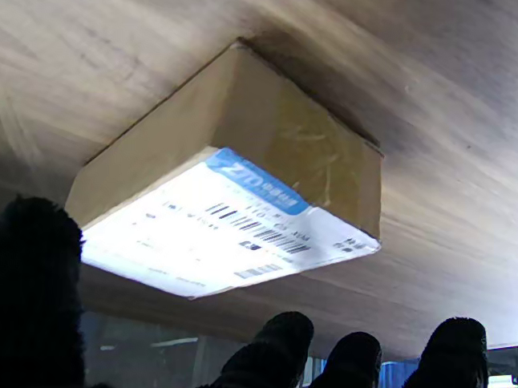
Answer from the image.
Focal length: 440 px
narrower than 6 centimetres, the small cardboard box at (225,200)? Answer yes or no.
Answer:
No
